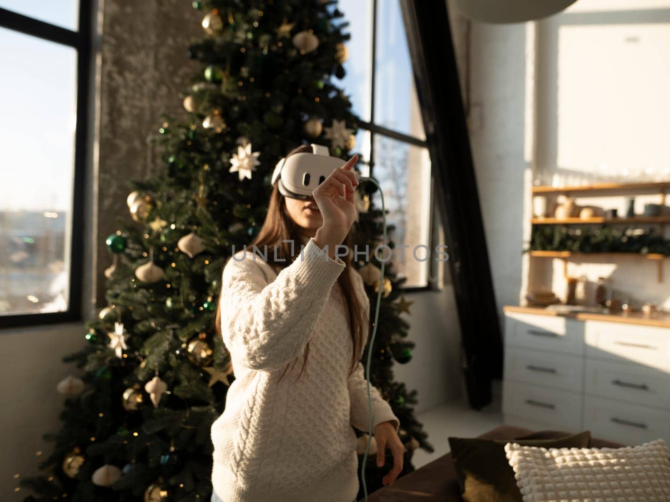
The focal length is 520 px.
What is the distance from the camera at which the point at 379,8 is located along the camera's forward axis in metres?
3.68

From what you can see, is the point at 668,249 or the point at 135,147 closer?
the point at 135,147

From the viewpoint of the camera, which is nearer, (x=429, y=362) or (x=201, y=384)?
(x=201, y=384)

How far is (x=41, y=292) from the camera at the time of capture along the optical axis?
216 cm

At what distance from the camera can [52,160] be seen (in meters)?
2.19

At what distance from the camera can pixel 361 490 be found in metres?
2.05

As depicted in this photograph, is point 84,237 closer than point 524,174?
Yes

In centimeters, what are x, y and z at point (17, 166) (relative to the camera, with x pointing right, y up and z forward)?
(-129, 34, 210)

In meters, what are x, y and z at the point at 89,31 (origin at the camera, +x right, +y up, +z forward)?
(-1.07, 0.96, 2.25)

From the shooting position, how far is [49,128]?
2.18 metres

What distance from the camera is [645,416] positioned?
119 inches

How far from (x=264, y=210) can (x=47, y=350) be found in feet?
3.73

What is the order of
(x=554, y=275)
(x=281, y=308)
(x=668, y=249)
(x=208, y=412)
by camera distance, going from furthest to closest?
(x=554, y=275), (x=668, y=249), (x=208, y=412), (x=281, y=308)

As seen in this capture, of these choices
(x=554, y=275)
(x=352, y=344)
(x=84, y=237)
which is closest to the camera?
(x=352, y=344)

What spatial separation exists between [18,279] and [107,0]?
123 cm

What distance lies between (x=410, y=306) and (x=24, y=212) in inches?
98.2

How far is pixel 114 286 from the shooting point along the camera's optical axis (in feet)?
6.43

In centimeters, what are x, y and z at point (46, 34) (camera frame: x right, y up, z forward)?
(-119, 90, 214)

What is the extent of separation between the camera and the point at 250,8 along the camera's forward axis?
73.8 inches

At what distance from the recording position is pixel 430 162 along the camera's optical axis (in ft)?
13.4

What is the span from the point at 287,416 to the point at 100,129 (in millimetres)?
1753

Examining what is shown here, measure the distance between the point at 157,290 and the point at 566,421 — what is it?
9.10 ft

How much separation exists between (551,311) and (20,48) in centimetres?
326
